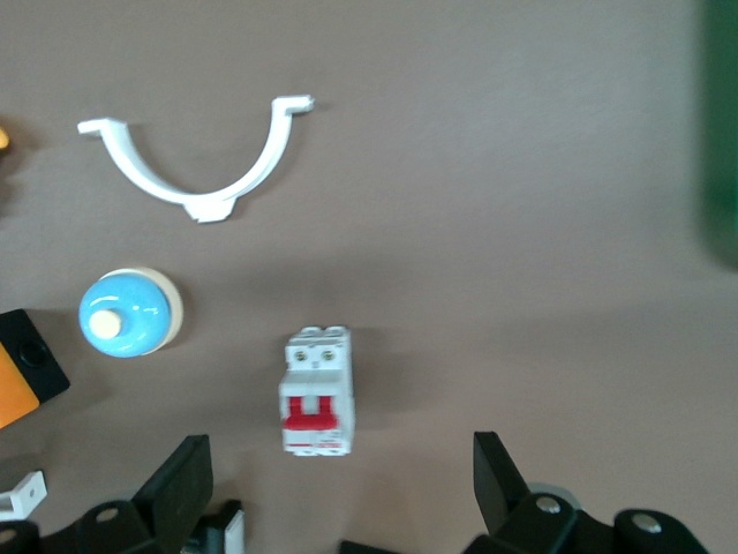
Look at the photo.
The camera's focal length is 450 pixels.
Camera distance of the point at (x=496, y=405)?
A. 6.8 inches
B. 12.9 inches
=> B. 12.9 inches
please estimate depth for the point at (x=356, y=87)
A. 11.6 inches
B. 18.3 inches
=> A. 11.6 inches
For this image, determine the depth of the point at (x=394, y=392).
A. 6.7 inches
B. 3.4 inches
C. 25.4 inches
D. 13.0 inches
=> D. 13.0 inches
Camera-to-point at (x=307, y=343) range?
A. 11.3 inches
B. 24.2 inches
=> A. 11.3 inches
